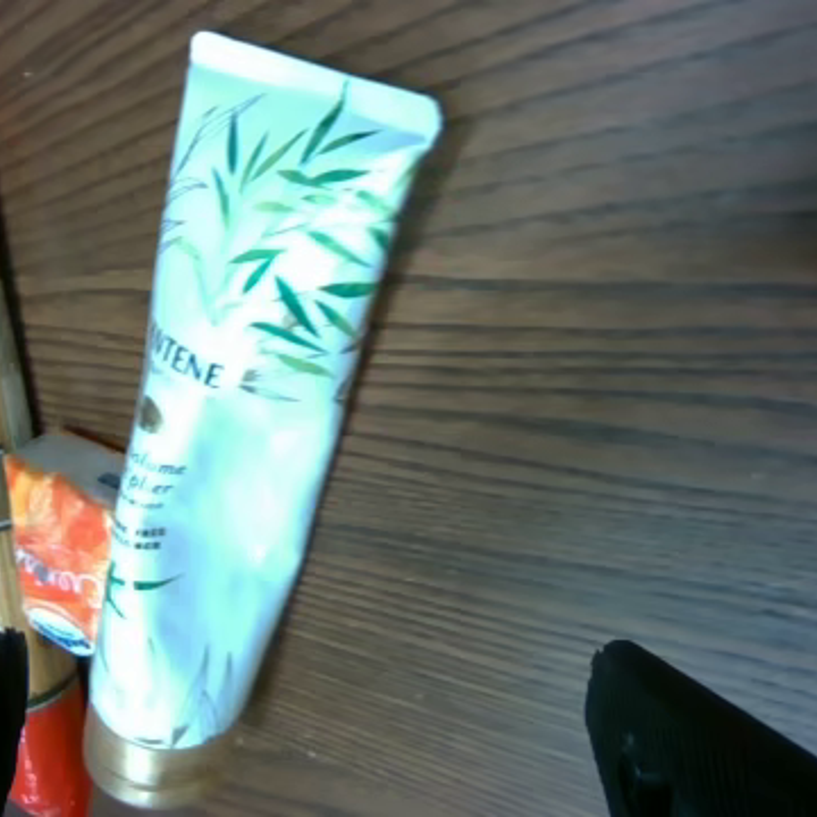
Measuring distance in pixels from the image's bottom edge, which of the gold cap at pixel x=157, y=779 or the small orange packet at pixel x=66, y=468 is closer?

the gold cap

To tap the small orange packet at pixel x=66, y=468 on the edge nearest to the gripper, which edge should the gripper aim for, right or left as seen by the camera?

right

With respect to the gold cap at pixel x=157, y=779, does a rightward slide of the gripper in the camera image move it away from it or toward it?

away from it

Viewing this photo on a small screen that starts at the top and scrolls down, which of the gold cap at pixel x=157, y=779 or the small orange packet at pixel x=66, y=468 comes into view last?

the gold cap

